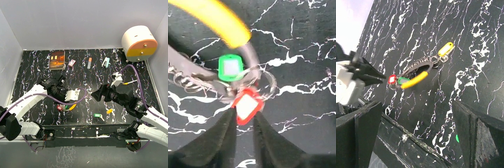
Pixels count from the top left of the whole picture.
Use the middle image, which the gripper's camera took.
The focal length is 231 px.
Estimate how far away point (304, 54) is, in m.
0.228
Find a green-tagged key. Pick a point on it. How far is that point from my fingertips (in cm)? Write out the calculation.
Where the fingertips would meet: pixel (242, 114), depth ≈ 14.9 cm
Green-tagged key: pixel (229, 67), depth ≈ 21.0 cm
Ahead = object depth - fingertip depth = 21.0 - 14.9 = 6.1 cm
Right of the fingertips ≈ -1.3 cm
Down from the fingertips ≈ -3.5 cm
Distance = √(ahead² + right² + down²) = √(6.1² + (-1.3)² + (-3.5)²) = 7.2 cm
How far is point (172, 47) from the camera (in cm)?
22.6
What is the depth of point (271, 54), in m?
0.229
